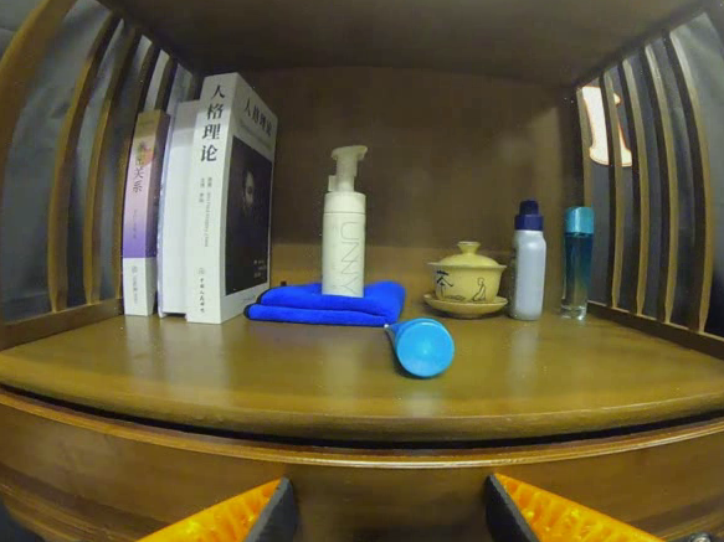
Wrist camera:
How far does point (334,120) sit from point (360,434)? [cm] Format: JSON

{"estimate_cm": 46.4}

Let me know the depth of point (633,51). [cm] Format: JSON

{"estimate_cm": 31.6}

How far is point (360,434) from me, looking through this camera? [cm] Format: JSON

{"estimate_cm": 15.7}

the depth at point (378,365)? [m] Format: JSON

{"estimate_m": 0.239}

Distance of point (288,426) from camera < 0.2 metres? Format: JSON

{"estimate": true}

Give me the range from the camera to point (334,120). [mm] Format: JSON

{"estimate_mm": 503}

